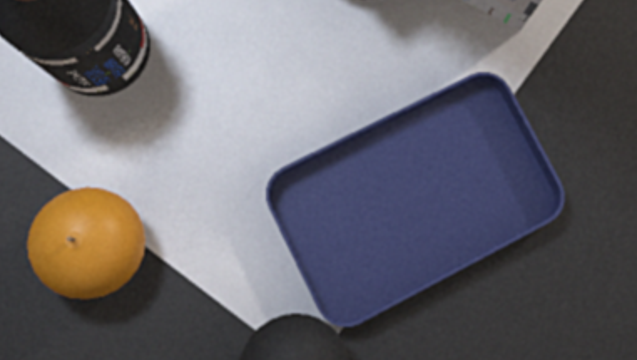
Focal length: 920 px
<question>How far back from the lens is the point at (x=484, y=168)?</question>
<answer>612 millimetres</answer>
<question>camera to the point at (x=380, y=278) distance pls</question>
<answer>604 millimetres</answer>
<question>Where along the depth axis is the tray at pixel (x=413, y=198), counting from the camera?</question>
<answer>610 millimetres</answer>
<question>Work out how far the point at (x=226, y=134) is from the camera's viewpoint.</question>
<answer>620 millimetres</answer>
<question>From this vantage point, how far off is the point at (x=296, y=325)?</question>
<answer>552 millimetres</answer>
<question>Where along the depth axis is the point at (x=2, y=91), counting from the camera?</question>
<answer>627 millimetres</answer>
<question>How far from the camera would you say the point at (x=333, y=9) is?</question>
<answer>630 millimetres</answer>
